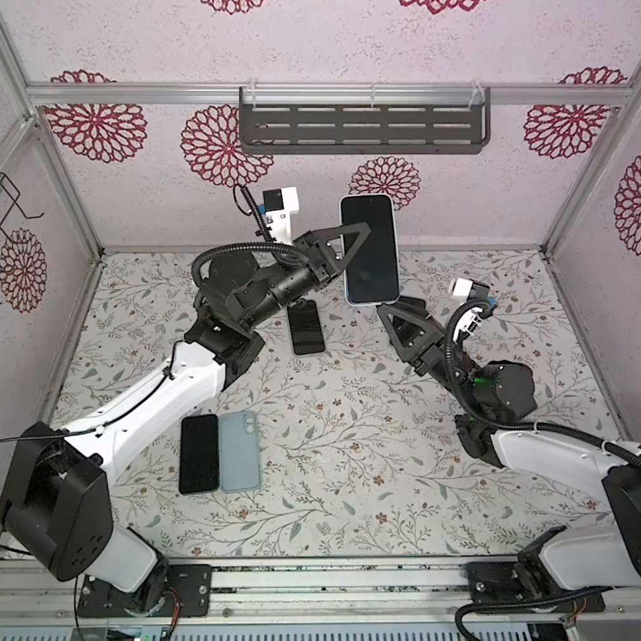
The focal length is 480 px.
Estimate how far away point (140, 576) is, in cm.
62.9
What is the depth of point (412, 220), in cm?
123.2
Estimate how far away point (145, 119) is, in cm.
99.8
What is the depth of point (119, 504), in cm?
84.8
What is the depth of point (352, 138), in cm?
95.1
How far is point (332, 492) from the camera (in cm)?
86.0
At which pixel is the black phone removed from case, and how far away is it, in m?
(199, 435), 0.910 m
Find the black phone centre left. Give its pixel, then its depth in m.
(306, 332), 1.064 m
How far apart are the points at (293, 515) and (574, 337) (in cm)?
72.5
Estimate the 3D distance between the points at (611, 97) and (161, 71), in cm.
88.2
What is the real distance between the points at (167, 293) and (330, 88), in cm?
58.8
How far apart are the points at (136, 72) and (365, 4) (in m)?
0.443
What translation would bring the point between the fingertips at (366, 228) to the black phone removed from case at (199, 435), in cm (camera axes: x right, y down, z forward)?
-28.1, 35.6, 26.0
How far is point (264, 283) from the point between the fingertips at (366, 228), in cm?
17.4
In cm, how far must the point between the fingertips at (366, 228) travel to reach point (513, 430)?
32.1
